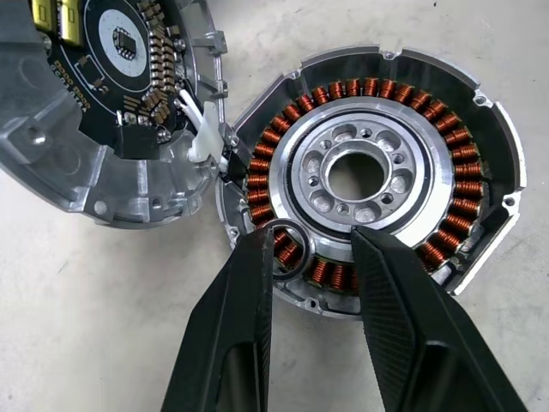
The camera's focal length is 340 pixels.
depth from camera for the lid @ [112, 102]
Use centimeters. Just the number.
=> 8.3
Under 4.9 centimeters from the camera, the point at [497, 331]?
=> No
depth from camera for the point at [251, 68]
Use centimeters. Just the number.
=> 16.7
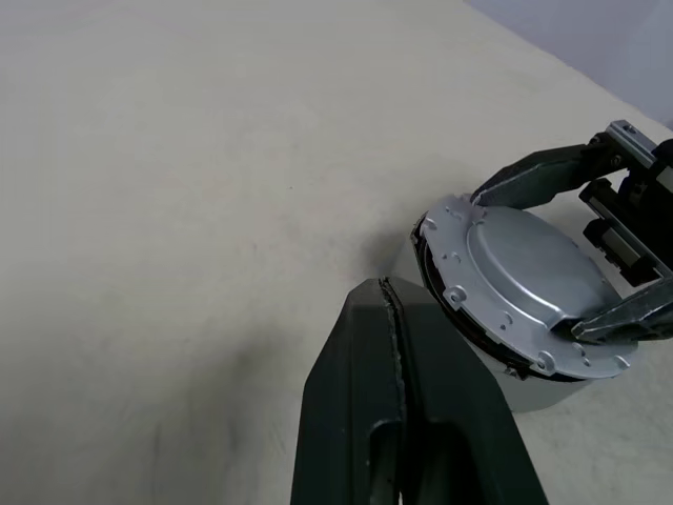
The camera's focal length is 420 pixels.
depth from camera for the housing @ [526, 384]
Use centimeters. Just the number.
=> 14.6
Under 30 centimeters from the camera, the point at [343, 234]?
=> Yes
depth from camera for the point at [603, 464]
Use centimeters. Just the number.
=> 16.6
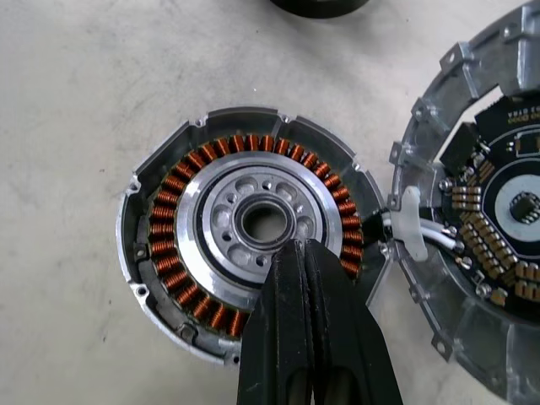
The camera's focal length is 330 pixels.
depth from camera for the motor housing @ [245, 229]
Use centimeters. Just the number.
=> 12.2
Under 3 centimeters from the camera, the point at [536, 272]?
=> No
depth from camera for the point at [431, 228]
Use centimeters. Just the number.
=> 10.0
